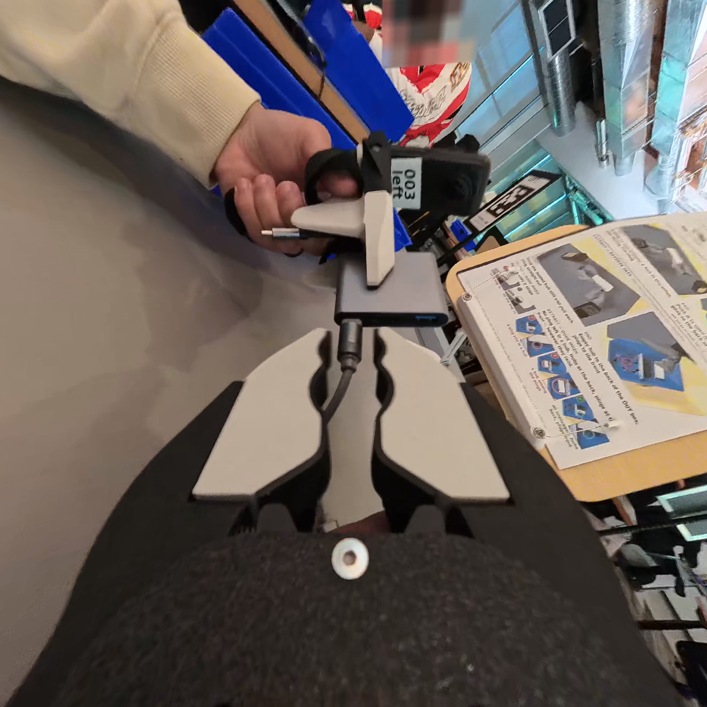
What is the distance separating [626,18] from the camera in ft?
8.834

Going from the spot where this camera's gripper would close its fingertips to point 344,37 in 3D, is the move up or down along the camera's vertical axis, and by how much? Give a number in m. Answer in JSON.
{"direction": "up", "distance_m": 0.653}

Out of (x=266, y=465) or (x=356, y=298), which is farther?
(x=356, y=298)

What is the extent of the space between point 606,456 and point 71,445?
1.477 feet

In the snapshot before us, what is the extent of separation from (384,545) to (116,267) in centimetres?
24.4

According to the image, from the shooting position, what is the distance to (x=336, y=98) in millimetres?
651

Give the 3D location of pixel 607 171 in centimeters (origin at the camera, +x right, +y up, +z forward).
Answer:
(383.6, 275.3, 447.5)

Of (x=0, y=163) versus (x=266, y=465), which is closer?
(x=266, y=465)

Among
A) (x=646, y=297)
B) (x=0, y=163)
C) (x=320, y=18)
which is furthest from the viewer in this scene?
(x=320, y=18)

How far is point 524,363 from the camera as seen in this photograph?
1.224 ft

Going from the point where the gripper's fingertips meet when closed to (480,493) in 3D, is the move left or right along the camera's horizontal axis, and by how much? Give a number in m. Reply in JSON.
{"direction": "right", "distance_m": 0.028}

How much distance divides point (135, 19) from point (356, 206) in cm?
17.4

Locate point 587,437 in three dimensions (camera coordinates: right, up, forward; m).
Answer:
(0.260, -0.093, 0.330)

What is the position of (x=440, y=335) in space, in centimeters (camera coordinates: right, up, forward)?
(20.6, 4.3, 70.6)

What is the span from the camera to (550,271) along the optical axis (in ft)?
1.362

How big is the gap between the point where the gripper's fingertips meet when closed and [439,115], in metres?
1.371

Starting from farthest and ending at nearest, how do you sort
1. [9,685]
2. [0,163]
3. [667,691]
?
[0,163] > [9,685] > [667,691]

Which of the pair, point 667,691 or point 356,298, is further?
point 356,298

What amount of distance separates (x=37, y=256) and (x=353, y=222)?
0.600ft

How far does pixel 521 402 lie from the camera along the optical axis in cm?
33.8

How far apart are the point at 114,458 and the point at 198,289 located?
0.141 m

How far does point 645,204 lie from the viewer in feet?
13.461

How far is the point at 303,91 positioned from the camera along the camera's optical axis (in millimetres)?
436

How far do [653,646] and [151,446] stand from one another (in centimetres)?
599.8

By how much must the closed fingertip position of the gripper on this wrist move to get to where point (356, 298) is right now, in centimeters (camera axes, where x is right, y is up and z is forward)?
(0.2, 1.9, 1.0)

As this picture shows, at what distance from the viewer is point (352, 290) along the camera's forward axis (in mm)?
157

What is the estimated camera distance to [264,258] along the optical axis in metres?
0.335
